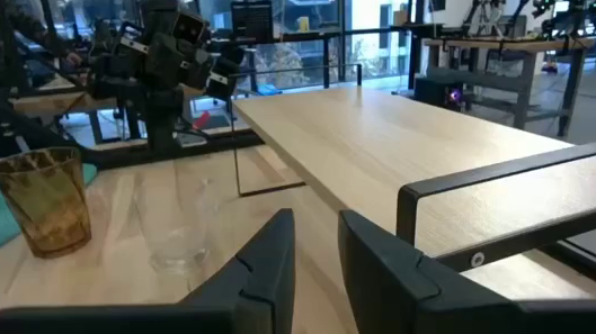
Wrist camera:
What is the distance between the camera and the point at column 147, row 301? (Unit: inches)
13.7 in
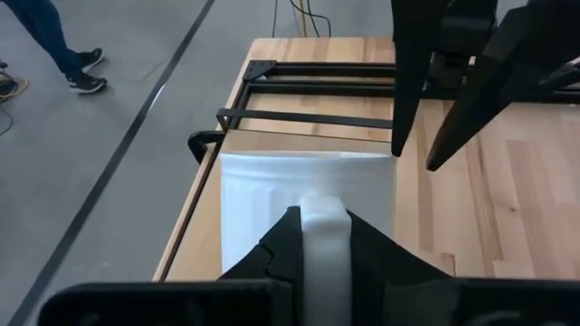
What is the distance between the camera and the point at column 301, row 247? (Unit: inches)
3.2 in
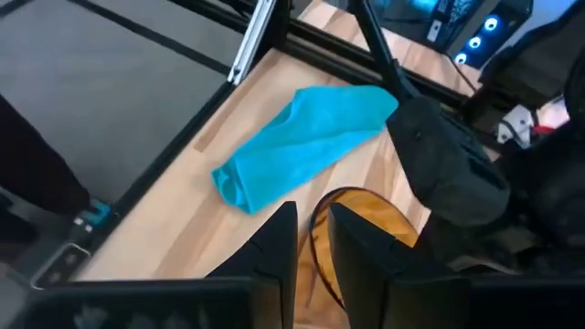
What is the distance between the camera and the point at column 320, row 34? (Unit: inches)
20.7 in
